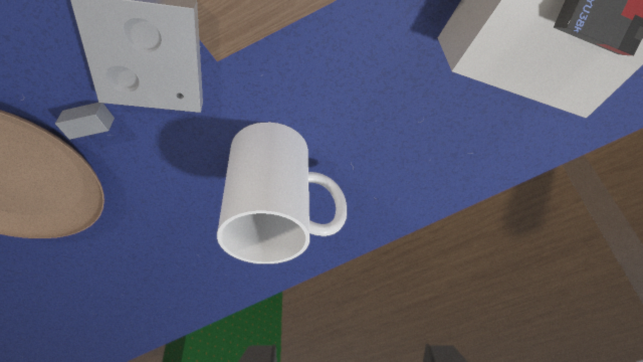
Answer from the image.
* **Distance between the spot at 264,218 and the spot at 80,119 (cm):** 17
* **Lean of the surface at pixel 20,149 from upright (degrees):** 90
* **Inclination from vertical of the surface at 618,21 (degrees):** 62
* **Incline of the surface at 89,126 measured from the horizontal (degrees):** 0
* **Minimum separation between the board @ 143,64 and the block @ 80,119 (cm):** 1
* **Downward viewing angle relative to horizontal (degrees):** 42
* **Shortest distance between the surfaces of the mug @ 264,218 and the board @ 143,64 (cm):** 4
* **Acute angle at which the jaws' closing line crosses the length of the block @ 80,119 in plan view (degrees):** 14
